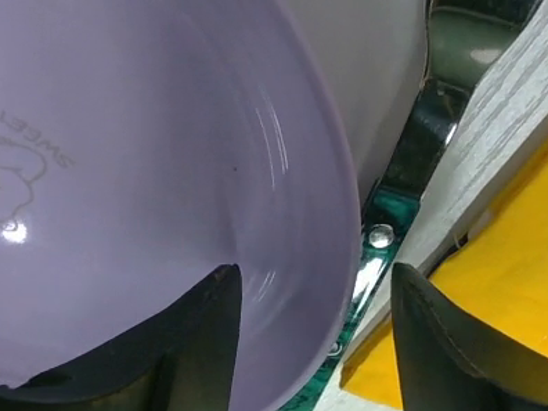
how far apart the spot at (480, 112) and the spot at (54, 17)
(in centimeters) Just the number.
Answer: 10
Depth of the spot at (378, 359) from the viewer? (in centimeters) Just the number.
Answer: 17
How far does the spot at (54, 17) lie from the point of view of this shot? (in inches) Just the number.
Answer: 5
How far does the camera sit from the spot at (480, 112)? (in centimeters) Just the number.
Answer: 12
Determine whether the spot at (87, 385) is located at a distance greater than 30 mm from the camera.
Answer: yes
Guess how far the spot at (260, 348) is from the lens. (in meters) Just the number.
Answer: 0.16
